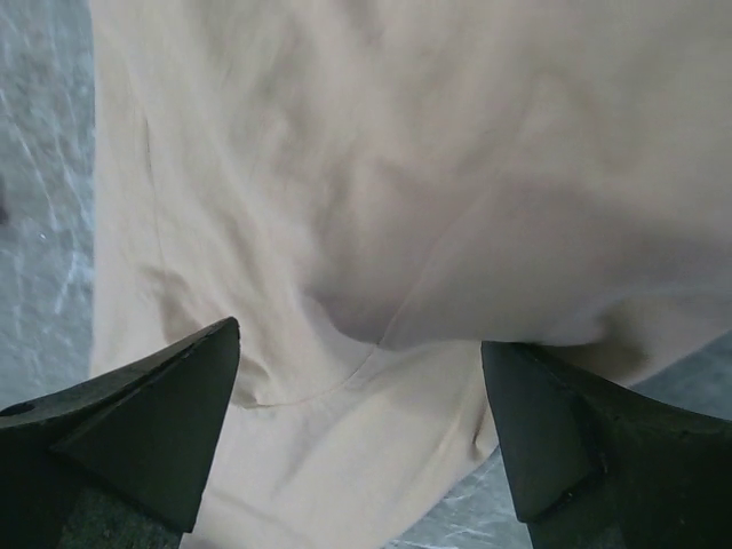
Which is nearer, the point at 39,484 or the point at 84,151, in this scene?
the point at 39,484

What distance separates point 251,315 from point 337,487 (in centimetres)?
10.3

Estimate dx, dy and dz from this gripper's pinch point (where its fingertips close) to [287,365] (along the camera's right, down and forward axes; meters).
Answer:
(-0.034, 0.023, 0.053)

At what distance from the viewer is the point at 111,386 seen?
8.7 centimetres

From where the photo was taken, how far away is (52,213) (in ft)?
0.885

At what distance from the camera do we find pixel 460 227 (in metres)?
0.134

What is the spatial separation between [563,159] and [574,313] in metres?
0.042

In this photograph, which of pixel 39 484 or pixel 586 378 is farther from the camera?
pixel 586 378

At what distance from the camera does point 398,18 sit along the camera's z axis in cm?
12.0

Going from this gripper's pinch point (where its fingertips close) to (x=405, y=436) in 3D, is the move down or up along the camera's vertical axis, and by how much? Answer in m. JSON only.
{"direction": "down", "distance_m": 0.050}

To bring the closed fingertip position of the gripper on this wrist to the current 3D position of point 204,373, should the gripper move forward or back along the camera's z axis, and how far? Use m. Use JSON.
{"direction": "back", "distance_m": 0.032}

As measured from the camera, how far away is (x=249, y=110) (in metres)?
0.158

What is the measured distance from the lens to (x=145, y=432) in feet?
0.291

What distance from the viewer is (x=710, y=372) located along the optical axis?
4.81 inches

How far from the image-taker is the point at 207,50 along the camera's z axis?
158mm

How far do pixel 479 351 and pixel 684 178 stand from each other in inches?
3.10

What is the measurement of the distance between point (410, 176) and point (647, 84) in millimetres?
63

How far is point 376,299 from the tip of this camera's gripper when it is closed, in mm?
15

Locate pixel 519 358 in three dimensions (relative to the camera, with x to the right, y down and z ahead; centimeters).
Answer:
(3.5, 2.1, 10.8)

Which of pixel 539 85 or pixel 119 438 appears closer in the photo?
pixel 119 438

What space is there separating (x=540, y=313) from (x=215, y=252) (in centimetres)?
14.2

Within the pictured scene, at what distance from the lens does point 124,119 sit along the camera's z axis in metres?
0.201

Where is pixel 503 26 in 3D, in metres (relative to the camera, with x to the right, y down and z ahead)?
(0.031, -0.059, 0.107)

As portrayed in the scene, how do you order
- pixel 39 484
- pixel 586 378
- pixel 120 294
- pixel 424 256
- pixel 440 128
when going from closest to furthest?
pixel 39 484 < pixel 586 378 < pixel 440 128 < pixel 424 256 < pixel 120 294

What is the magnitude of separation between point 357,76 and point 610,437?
0.113 metres

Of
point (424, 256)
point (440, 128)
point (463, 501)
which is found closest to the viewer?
point (440, 128)

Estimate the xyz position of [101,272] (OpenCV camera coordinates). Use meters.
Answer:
(-0.165, 0.000, 0.269)
